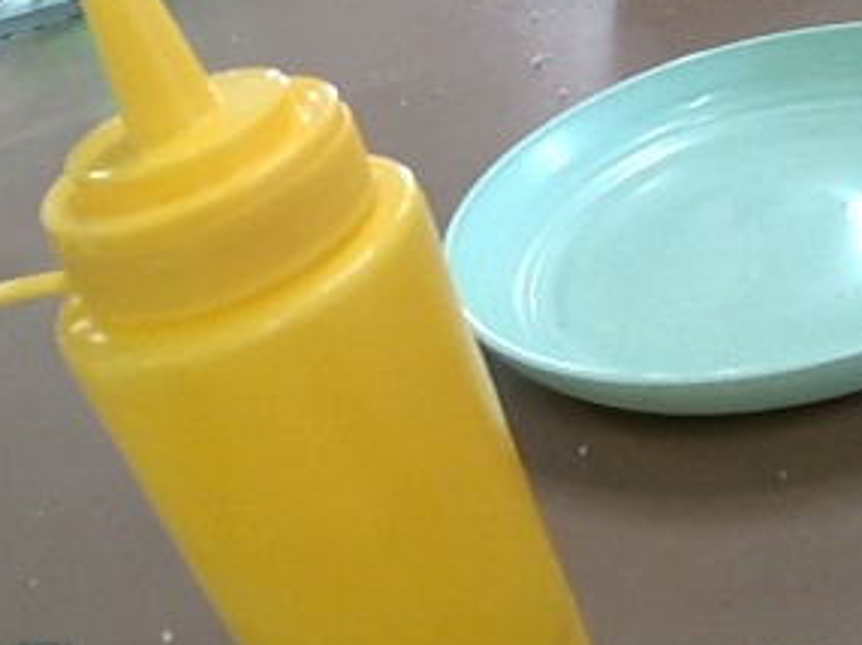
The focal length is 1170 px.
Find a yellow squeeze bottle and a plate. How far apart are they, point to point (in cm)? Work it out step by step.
Yellow squeeze bottle: pixel (266, 342), depth ~ 12.5 cm
Plate: pixel (782, 218), depth ~ 36.1 cm
Offset in the image plane ~ 11.3 cm
Depth offset = 36.1 - 12.5 = 23.6 cm
Total distance = sqrt(offset in the image plane**2 + depth offset**2) = sqrt(11.3**2 + 23.6**2) = 26.2 cm
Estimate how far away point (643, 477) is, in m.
0.29
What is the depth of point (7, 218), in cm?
60.9
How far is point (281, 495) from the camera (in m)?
0.13
